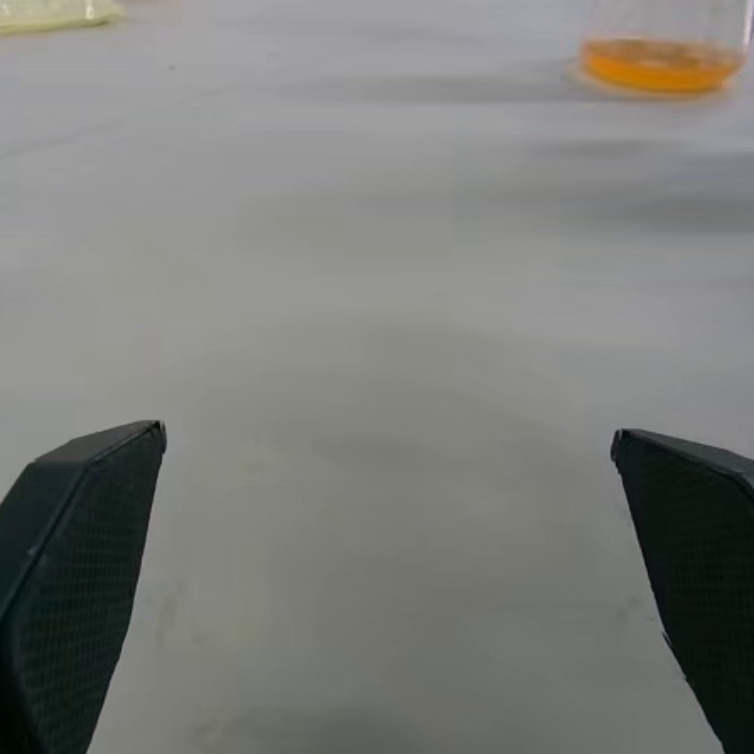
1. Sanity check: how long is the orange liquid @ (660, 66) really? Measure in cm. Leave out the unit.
8.7
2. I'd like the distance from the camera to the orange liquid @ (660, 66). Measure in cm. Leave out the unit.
37.4
